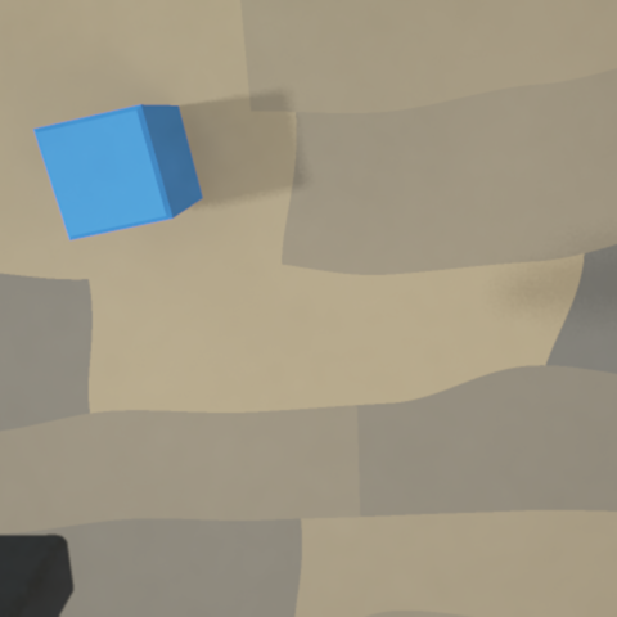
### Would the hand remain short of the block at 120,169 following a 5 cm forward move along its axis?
yes

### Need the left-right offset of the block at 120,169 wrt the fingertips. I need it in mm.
left: 69

